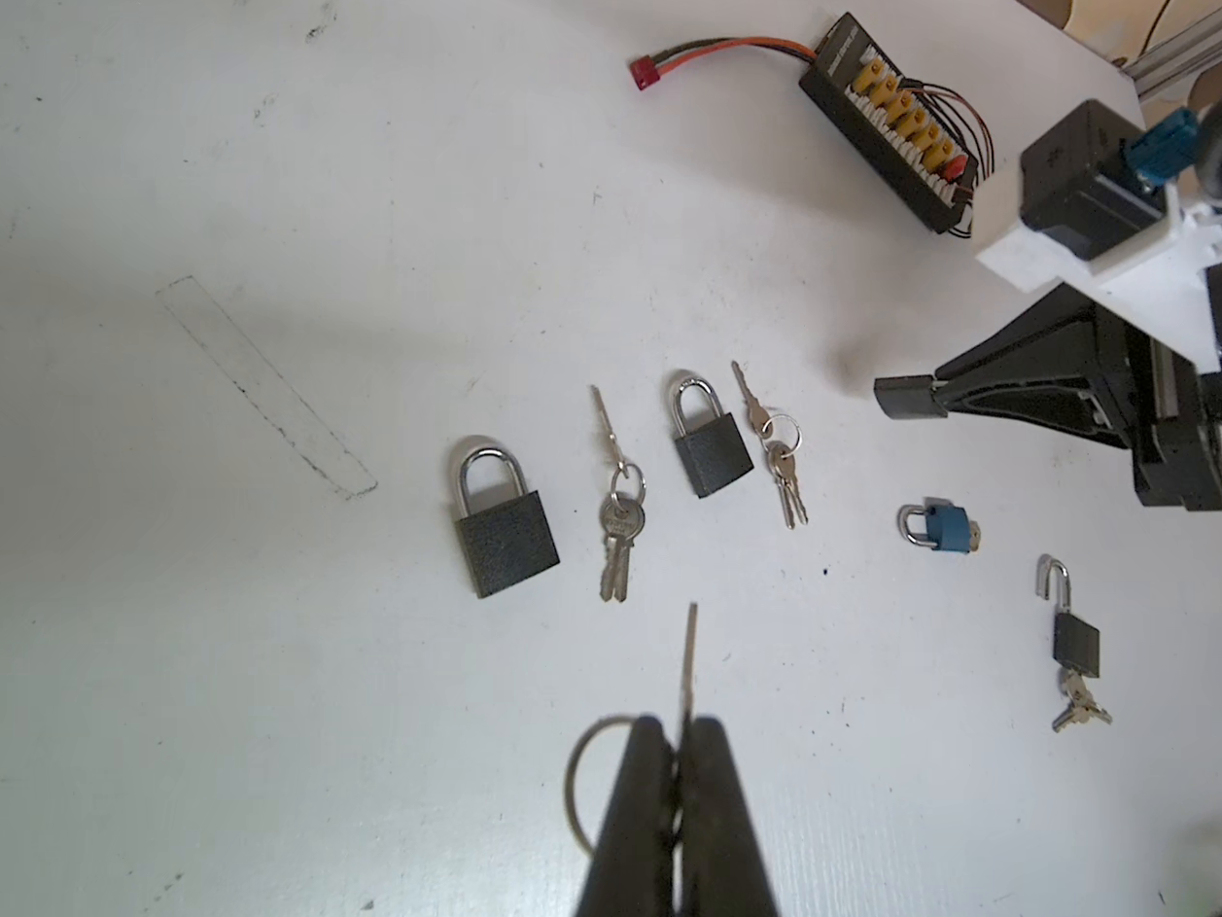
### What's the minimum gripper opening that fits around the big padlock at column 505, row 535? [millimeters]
I'd put it at 32 millimeters.

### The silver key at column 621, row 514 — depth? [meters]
The silver key at column 621, row 514 sits about 0.278 meters away.

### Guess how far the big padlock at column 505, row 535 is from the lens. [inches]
I'd say 9.6 inches.

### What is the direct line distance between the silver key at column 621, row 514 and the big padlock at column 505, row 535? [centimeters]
Roughly 5.3 centimeters in a straight line.

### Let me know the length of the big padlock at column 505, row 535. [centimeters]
Looks like 5.1 centimeters.

